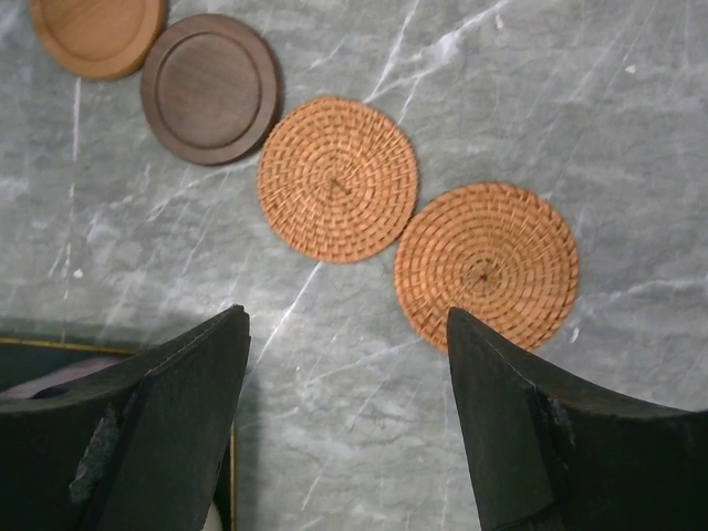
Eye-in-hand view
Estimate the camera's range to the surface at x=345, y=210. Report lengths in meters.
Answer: Around 0.262 meters.
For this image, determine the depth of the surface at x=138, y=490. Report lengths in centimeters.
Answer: Roughly 7.7 centimeters.
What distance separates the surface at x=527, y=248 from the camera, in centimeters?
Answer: 25.2 centimeters or so.
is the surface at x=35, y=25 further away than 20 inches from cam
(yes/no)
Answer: No
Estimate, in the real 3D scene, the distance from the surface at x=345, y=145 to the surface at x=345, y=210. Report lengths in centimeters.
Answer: About 3.8 centimeters.
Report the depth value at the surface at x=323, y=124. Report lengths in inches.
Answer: About 10.2 inches from the camera.
